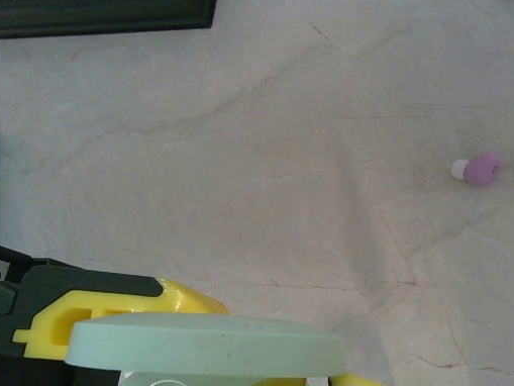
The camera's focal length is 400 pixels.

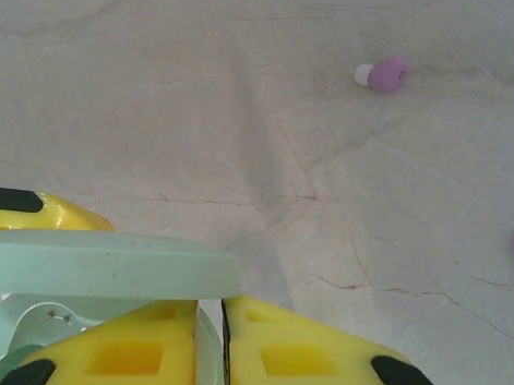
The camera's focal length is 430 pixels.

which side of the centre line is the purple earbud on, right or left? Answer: Right.
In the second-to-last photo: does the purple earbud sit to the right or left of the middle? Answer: Right.
